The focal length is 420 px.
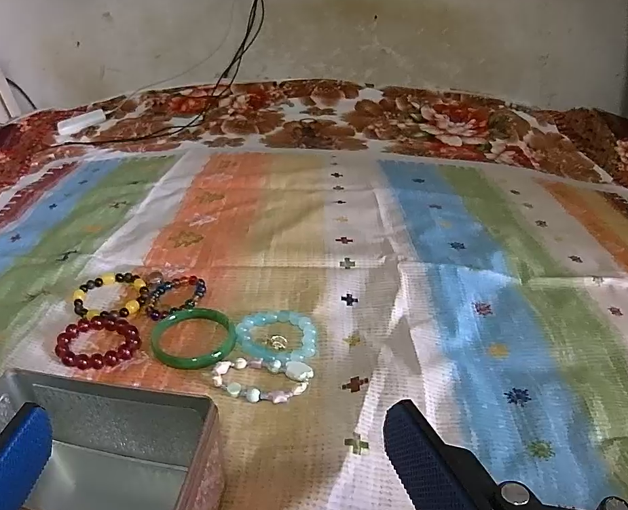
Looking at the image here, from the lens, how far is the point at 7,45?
99.7cm

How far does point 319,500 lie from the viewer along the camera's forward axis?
211 mm

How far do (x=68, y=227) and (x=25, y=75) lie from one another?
0.984 metres

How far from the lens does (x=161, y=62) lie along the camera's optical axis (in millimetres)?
1067

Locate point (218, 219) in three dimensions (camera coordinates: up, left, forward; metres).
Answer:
(0.049, 0.126, 0.547)

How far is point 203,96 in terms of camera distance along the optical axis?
1.070m

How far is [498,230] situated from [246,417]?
0.440m

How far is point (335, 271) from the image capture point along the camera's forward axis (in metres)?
0.440

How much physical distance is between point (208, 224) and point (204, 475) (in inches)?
15.70

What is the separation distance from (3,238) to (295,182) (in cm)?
46.7

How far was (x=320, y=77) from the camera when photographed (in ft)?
3.573

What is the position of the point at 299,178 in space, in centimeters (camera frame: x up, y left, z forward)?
(12.4, 2.1, 67.9)

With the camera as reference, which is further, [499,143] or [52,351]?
[499,143]

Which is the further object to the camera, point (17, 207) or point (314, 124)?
point (314, 124)

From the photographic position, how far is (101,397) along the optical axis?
205 mm

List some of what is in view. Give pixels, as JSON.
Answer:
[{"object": "pearl bracelet", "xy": [263, 380]}, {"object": "green bangle", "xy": [192, 346]}, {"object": "charger cable", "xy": [176, 130]}]

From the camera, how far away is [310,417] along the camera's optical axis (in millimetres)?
273

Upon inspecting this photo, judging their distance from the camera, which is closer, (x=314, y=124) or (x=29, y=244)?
(x=29, y=244)
